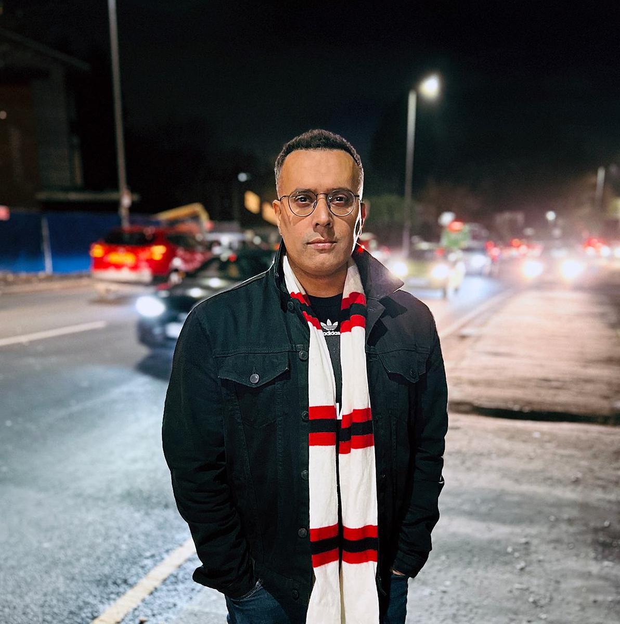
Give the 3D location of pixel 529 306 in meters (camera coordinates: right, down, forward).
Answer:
(5.38, -0.13, 13.81)

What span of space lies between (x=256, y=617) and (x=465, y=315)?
11.4m

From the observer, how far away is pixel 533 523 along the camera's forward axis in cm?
364

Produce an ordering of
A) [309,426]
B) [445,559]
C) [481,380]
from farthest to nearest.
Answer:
[481,380] > [445,559] > [309,426]

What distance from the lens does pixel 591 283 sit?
20.6 metres

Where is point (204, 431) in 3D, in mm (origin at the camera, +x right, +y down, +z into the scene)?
(-317, 359, 1697)

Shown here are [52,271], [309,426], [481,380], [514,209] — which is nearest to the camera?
[309,426]

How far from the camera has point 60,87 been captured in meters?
32.5

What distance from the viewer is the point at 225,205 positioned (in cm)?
6856

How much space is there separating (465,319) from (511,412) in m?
6.25

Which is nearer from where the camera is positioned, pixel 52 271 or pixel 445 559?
pixel 445 559

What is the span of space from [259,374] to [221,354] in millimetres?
129

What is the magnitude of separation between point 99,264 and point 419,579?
12.5 m

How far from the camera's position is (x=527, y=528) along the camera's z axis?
3594mm

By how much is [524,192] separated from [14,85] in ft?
194

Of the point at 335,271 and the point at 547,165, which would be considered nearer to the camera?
the point at 335,271

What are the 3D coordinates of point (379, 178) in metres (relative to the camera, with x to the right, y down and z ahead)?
(5.70, -10.92, 45.97)

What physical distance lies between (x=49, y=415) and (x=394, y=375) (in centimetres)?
497

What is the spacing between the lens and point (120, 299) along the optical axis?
584 inches

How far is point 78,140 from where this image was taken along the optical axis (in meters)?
35.8

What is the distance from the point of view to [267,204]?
5409 cm

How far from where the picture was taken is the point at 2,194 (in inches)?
1198

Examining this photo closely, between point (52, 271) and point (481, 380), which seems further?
point (52, 271)
